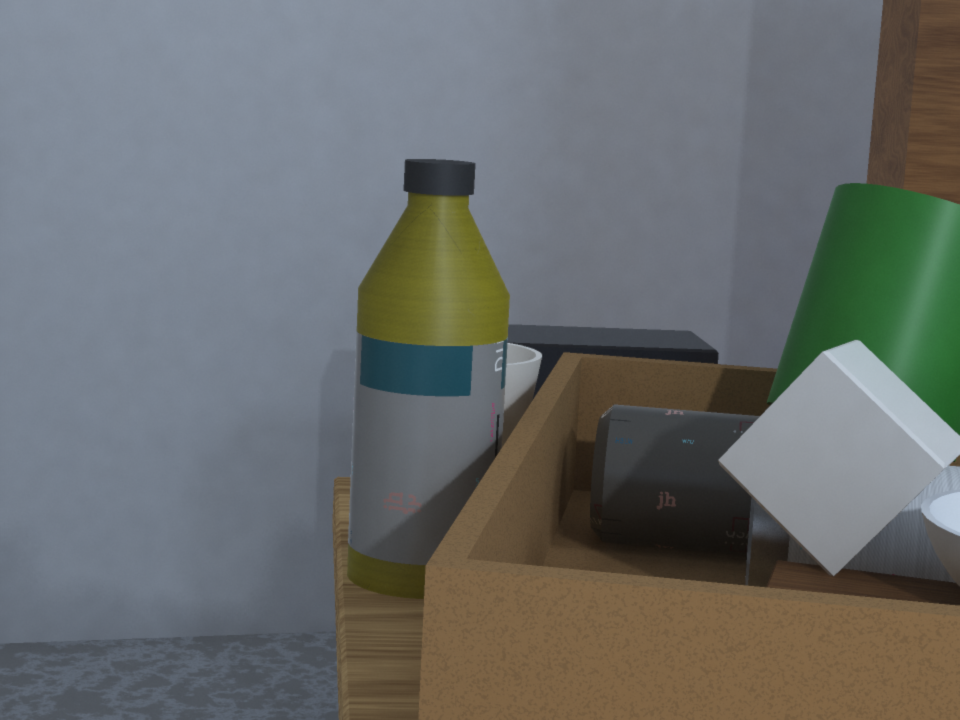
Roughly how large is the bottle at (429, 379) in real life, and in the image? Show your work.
Physical size: about 18.5 cm
Edge pixels: (419, 598), (440, 159)
Size in pixels = sqrt((440 - 419)^2 + (598 - 159)^2) = 440 px
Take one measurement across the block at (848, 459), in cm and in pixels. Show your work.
Physical size: about 6.0 cm
Edge pixels: (782, 393), (900, 511)
Size in pixels = sqrt((900 - 782)^2 + (511 - 393)^2) = 167 px
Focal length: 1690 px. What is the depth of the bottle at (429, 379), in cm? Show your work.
Distance from the camera = focal length * physical size / size in pixels = 1690 * 18.5 / 440 = 71.1 cm
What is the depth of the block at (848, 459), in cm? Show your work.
Distance from the camera = focal length * physical size / size in pixels = 1690 * 6.0 / 167 = 60.7 cm
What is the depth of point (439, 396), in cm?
70.0
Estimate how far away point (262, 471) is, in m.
3.253
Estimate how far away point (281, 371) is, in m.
3.227
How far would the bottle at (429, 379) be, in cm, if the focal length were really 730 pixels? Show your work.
Distance from the camera = focal length * physical size / size in pixels = 730 * 18.5 / 440 = 30.7 cm
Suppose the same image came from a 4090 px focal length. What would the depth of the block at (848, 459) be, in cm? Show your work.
Distance from the camera = focal length * physical size / size in pixels = 4090 * 6.0 / 167 = 146.9 cm
